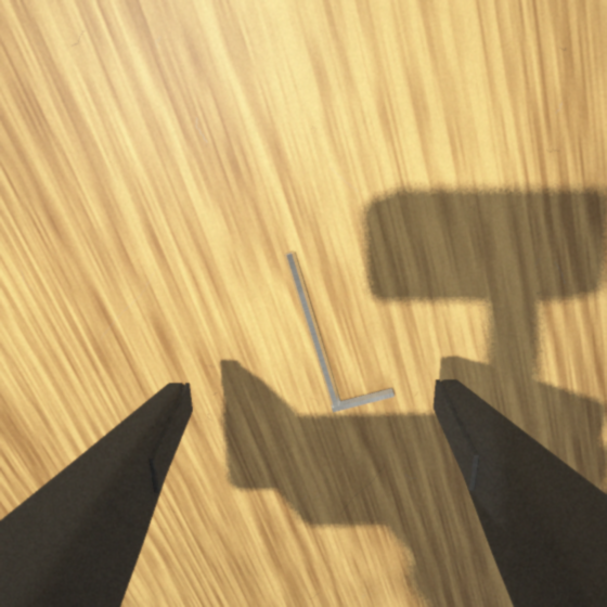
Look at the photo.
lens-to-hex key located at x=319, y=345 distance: 18 cm
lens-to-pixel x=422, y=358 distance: 18 cm
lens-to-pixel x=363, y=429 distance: 19 cm
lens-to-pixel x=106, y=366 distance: 18 cm
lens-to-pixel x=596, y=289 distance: 17 cm
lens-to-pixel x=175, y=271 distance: 17 cm
